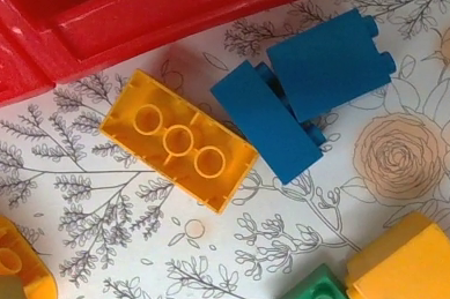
**Question:** Trimming the picture from its right side, which would disappear sooner: the yellow plastic brick near (152, 121) or the blue lego near (329, 66)?
**Answer:** the blue lego

**Question:** In which direction, right or left, would the yellow plastic brick near (152, 121) travel across the frame if it were taken away from the middle?
**Answer:** left

**Question:** If y grows downward from the top of the photo, does the blue lego near (329, 66) have a smaller y than the yellow plastic brick near (152, 121)?
**Answer:** yes

